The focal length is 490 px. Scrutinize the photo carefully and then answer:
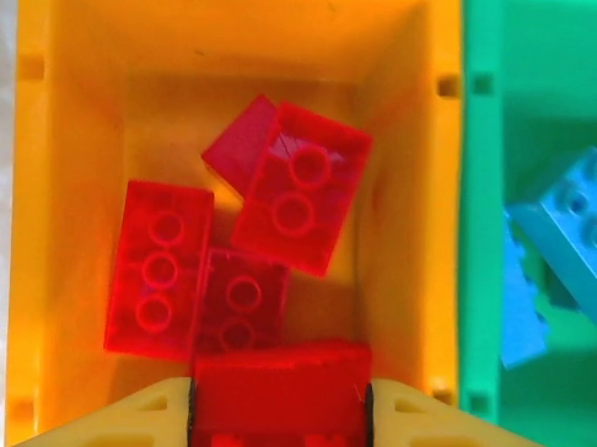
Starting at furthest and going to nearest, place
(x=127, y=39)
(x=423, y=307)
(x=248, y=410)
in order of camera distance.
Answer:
1. (x=127, y=39)
2. (x=423, y=307)
3. (x=248, y=410)

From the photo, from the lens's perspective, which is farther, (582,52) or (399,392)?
(582,52)

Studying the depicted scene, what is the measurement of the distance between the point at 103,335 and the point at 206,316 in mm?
38

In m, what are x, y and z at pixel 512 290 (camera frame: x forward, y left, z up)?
(0.184, -0.081, -0.025)

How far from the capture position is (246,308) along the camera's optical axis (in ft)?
0.598

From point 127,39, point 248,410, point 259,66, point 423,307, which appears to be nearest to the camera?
point 248,410

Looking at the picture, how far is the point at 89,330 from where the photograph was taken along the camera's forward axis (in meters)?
0.155

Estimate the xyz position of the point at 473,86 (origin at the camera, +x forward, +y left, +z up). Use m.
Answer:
(0.138, -0.049, 0.038)

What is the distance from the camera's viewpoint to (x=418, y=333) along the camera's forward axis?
0.139m

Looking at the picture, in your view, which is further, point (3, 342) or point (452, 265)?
point (3, 342)

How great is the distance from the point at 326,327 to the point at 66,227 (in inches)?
4.51

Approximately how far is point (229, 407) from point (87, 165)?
10.4cm

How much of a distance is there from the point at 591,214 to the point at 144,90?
6.93 inches

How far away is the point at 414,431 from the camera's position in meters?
0.072

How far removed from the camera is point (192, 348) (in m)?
0.177

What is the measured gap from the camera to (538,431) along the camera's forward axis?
20.2 centimetres

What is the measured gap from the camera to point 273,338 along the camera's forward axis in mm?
185

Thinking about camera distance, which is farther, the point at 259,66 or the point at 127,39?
the point at 259,66

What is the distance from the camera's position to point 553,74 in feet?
0.644

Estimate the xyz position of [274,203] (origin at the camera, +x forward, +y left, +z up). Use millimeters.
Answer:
(153, 8, 6)

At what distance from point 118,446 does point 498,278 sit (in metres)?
0.108

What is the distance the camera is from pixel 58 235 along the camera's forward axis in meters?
0.129

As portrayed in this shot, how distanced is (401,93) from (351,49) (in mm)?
28
